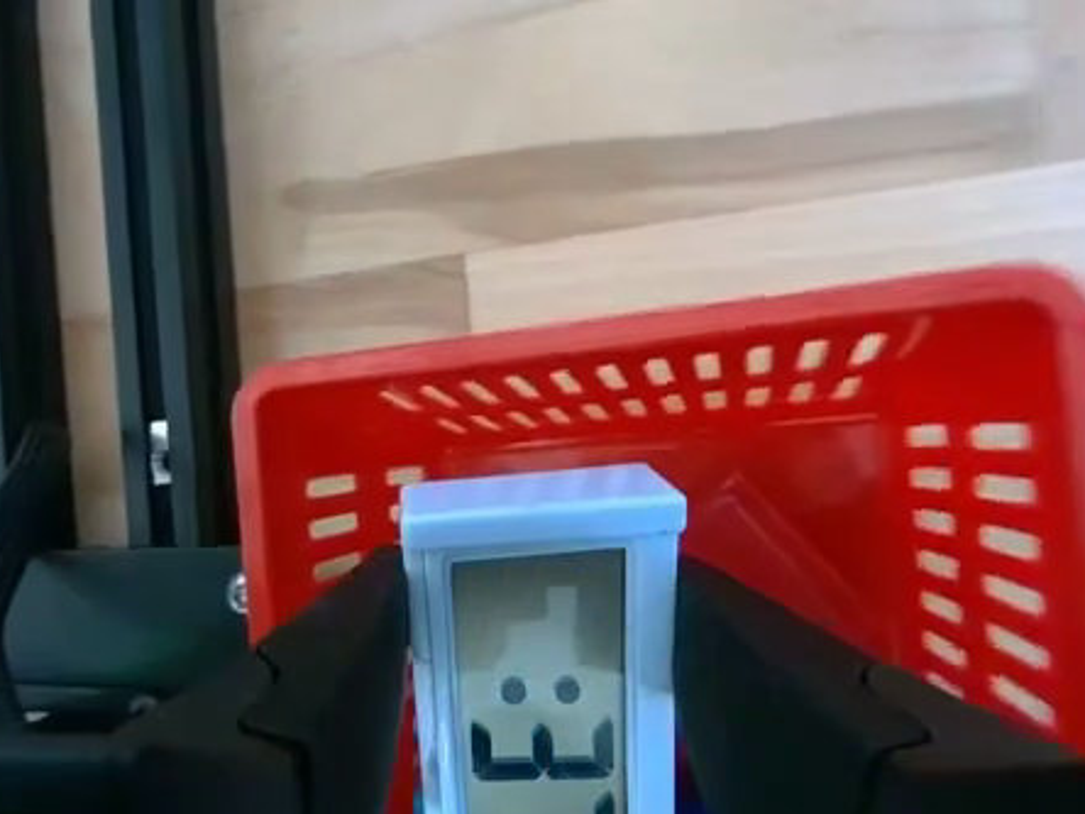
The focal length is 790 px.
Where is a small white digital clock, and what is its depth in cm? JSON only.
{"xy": [541, 551], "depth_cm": 9.6}
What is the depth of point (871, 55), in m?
0.14
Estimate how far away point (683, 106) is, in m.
0.16
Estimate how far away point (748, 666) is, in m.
0.08
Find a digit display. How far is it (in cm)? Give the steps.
Location: (536, 602)
Opposite edges: (461, 716), (625, 709)
Apparent size = √((625 - 461)² + (716 - 709)²) = 164 px
True size ≈ 2.1 cm
Distance from the camera = focal length × true size / apparent size = 790 × 2.1 / 164 = 10.1 cm
